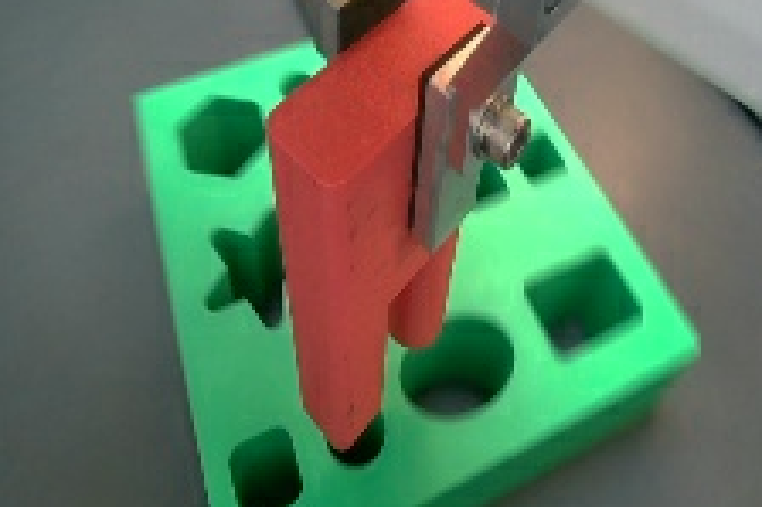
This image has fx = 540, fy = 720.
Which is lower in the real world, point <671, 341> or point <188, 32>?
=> point <188, 32>
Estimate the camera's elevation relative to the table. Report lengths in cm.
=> 26.2 cm
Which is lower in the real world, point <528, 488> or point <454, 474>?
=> point <528, 488>
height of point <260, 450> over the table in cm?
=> 3.9 cm
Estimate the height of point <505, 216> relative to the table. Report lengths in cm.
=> 4.9 cm
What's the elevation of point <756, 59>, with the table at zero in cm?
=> 22.8 cm
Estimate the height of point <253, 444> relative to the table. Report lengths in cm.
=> 4.5 cm
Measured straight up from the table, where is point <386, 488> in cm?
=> 4.9 cm
